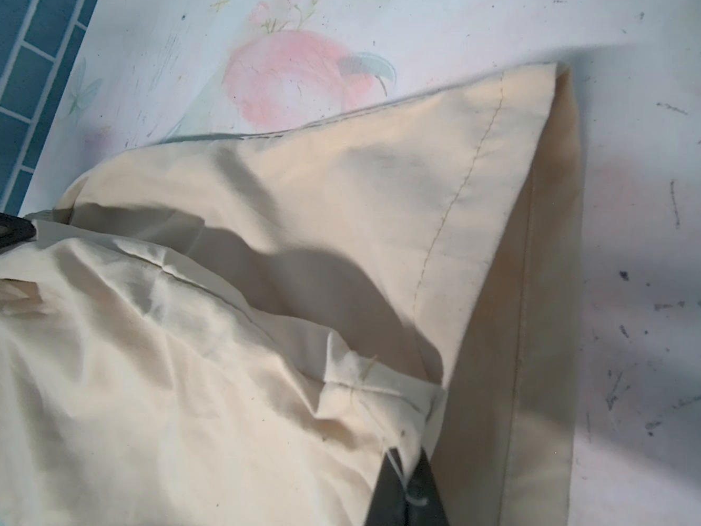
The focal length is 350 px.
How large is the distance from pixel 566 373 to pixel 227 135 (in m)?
0.28

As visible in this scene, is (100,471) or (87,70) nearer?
(100,471)

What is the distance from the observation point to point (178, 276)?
0.20 m

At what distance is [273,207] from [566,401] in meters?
0.19

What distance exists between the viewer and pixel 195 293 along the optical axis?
0.607 feet

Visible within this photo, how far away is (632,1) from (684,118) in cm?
6.0

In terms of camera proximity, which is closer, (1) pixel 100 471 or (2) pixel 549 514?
(2) pixel 549 514

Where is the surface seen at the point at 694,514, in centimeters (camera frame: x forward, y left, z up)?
(10.2, -11.3, -7.7)

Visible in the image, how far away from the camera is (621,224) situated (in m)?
0.13

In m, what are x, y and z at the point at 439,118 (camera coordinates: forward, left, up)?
(0.178, -0.047, 0.070)

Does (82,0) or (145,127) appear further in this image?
(82,0)

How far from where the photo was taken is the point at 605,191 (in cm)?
13.4

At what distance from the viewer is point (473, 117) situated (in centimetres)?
16.6

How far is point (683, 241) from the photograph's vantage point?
0.12 meters

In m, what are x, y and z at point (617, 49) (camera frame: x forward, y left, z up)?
(0.141, -0.118, 0.088)

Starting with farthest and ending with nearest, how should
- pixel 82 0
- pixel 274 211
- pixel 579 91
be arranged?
pixel 82 0 > pixel 274 211 > pixel 579 91

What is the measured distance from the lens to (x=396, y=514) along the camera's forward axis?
70mm

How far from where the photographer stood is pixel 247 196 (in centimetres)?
24.6

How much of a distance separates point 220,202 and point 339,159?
3.80 inches

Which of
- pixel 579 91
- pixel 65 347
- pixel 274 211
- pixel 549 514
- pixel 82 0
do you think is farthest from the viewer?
pixel 82 0

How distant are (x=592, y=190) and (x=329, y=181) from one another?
13.5 cm

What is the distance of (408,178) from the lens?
17.7 cm

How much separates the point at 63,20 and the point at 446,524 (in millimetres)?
772
